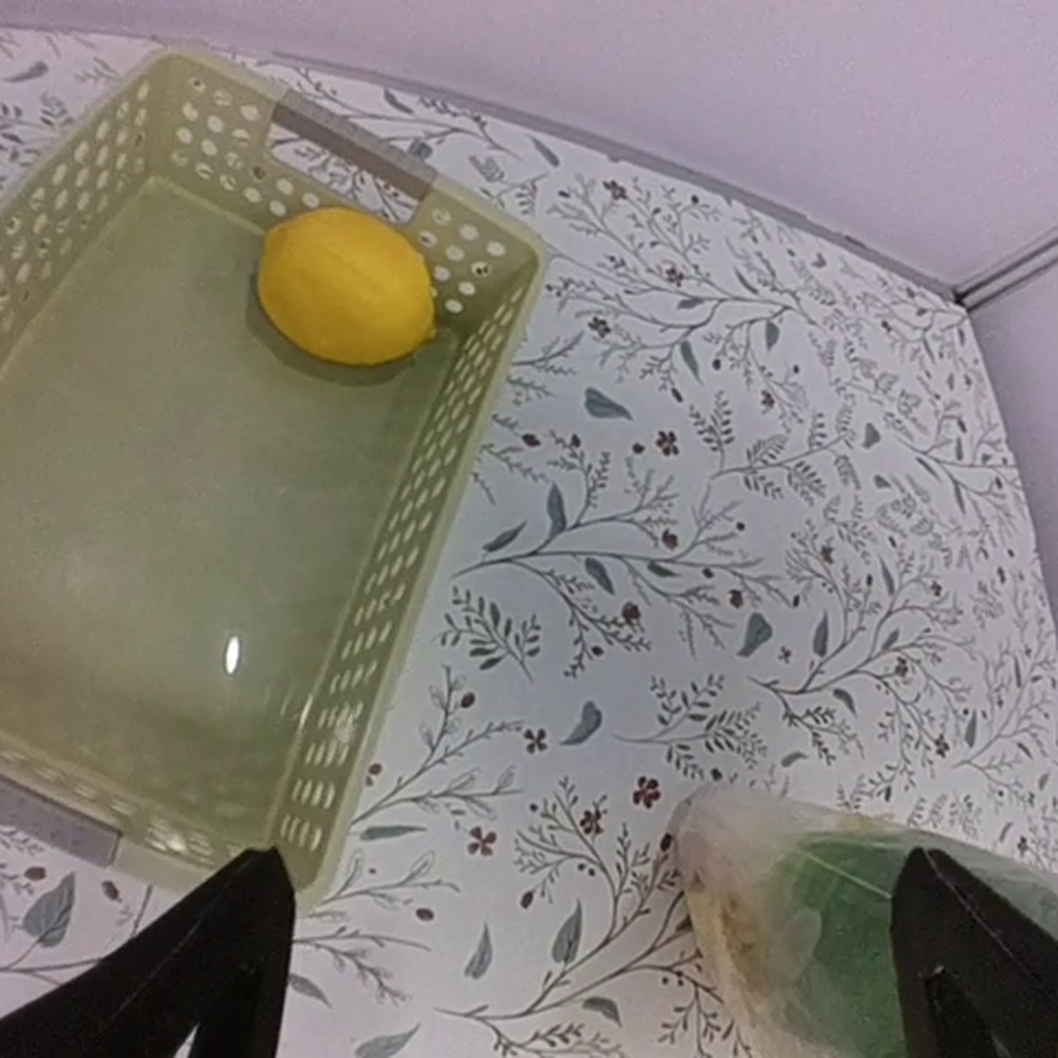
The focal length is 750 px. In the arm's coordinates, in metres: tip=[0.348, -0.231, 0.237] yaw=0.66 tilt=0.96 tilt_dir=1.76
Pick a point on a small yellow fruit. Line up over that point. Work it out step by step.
Small yellow fruit: at (344, 285)
Spot straight below the gripper: (335, 837)
Error right in the picture ≈ -0.016 m
Error up in the picture ≈ 0.212 m
Picture right, in the arm's axes = (cos(yaw), sin(yaw)) = (cos(0.66), sin(0.66)) = (0.790, 0.613)
Picture up, in the arm's axes = (-sin(yaw), cos(yaw)) = (-0.613, 0.790)
Move = error right · picture right + error up · picture up = -0.016 · (0.790, 0.613) + 0.212 · (-0.613, 0.790) = (-0.143, 0.158) m
Goal = tip + move = (0.348, -0.231) + (-0.143, 0.158) = (0.205, -0.073) m
Length of the move = √((-0.143)² + 0.158²) = 0.213 m
Already lined up (within 0.02 m)? 0.213 ≥ 0.02, so no
